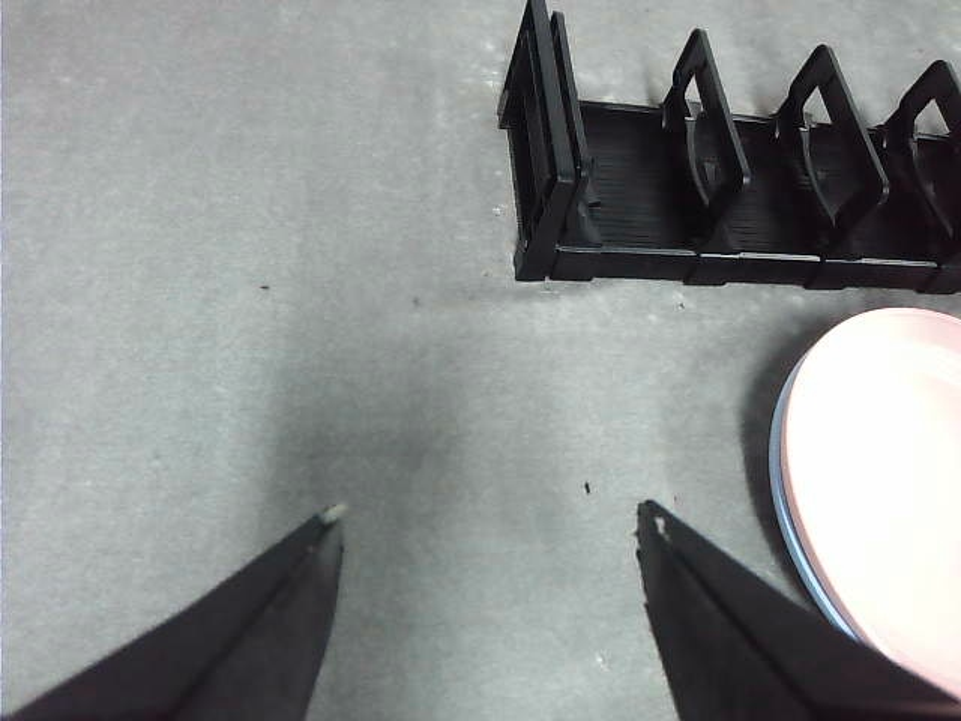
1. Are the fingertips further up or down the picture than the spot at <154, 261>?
Down.
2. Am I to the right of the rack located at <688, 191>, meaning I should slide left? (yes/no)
No.
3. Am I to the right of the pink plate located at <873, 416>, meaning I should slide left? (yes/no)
No.
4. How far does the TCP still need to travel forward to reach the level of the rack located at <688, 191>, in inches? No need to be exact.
Roughly 12 inches.
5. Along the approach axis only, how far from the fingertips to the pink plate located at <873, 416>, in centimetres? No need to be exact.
Roughly 22 centimetres.
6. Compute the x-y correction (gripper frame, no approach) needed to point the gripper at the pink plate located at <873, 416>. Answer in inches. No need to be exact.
Right 8 inches; down 3 inches.
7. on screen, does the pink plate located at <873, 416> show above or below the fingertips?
Above.
